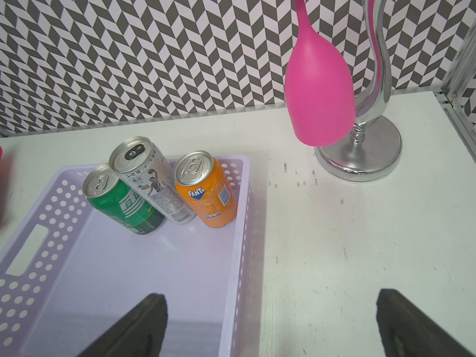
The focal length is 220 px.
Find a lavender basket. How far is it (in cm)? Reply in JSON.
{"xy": [73, 270], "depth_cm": 35.4}
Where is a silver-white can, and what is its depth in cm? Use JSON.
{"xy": [138, 161], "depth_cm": 26.5}
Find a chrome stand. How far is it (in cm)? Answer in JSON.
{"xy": [362, 157], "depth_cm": 36.8}
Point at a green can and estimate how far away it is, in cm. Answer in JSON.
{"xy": [110, 195], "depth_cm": 28.8}
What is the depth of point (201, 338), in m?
0.276
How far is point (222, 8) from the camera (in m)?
0.389
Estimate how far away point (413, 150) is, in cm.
38.8
